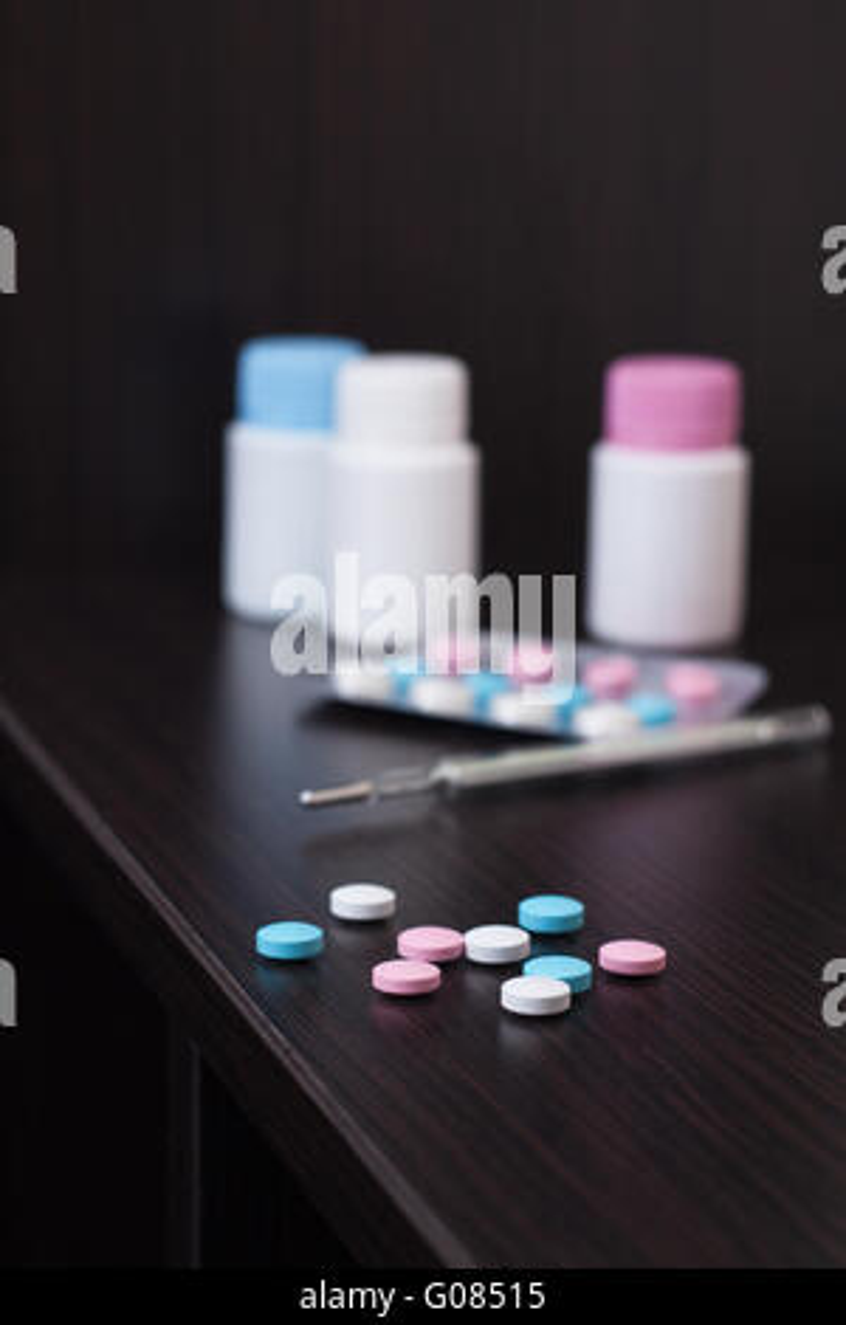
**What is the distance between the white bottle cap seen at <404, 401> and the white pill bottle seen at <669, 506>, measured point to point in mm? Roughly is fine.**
around 74 millimeters

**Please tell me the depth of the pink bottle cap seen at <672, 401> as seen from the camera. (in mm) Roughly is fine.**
around 929 millimeters

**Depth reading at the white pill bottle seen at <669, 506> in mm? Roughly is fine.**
around 928 millimeters

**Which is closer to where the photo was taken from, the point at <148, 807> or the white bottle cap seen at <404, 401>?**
the point at <148, 807>

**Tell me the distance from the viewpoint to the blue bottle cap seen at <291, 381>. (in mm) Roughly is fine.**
around 941 millimeters

